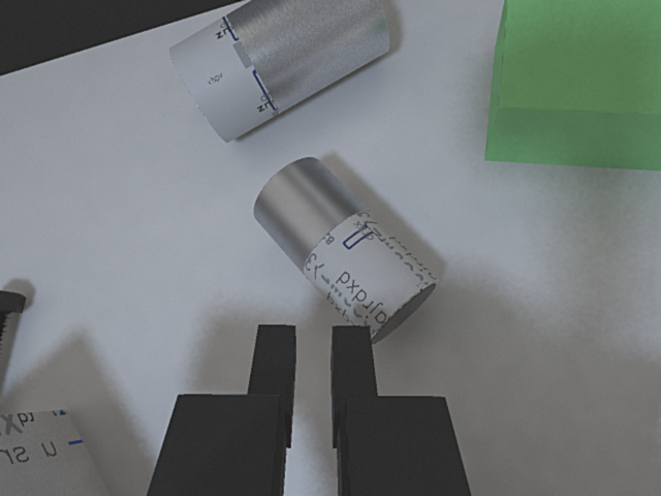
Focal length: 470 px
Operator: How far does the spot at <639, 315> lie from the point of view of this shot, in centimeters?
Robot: About 12.5 centimeters
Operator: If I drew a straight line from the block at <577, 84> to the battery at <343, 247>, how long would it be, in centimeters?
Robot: About 6.9 centimeters
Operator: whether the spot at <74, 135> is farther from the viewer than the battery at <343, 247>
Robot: Yes
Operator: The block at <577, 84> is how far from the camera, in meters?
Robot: About 0.114 meters
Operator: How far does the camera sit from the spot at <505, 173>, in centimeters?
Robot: About 14.2 centimeters
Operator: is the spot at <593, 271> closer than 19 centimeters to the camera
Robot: Yes
